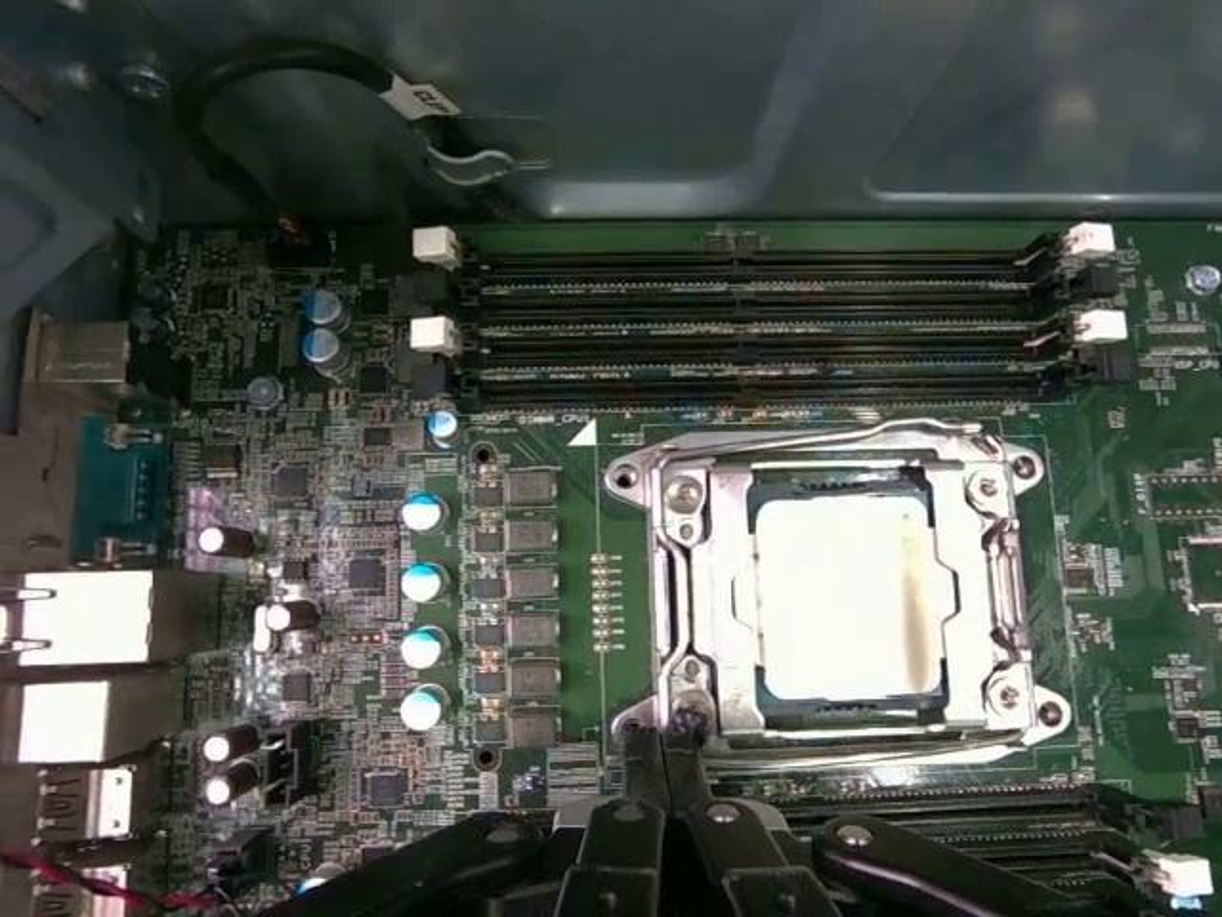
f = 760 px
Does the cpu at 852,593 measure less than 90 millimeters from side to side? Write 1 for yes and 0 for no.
1

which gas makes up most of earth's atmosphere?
nitrogen

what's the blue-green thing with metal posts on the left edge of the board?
a port connector

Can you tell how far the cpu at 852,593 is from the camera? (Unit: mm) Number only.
165

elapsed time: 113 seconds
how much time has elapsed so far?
113 seconds have elapsed so far.

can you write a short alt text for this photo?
a robot gripper reaches over a green circuit board inside a computer case.

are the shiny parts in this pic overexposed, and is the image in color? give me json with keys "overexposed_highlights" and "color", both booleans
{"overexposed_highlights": true, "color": true}

